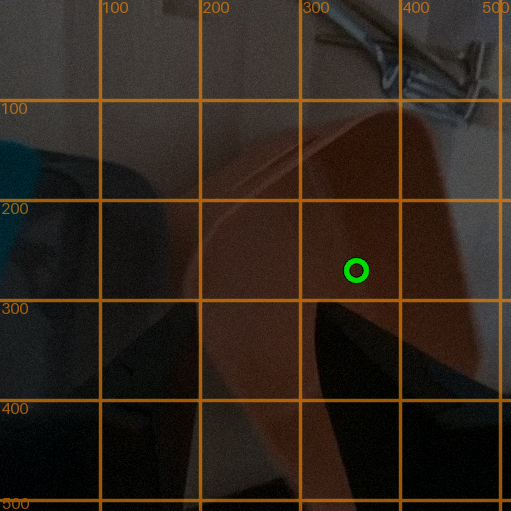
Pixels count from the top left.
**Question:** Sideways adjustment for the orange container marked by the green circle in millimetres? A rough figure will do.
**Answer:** 88 mm to the right.

